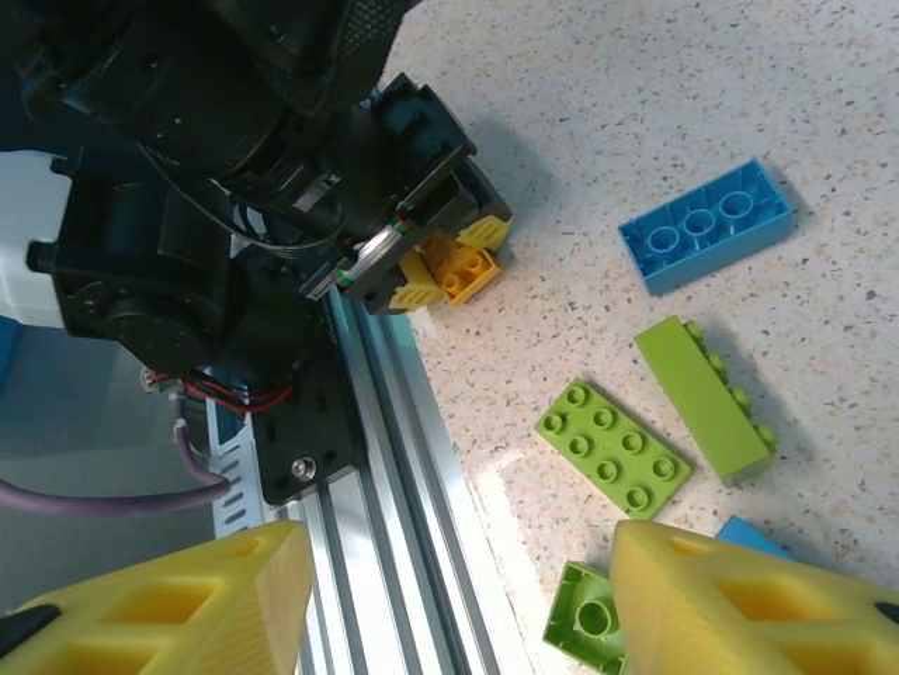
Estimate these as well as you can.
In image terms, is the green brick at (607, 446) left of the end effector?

no

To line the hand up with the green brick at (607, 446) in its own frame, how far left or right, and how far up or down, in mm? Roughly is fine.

Move the gripper 65 millimeters to the right and 72 millimeters down.

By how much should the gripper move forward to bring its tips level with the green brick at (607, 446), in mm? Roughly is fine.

Close to 124 millimeters.

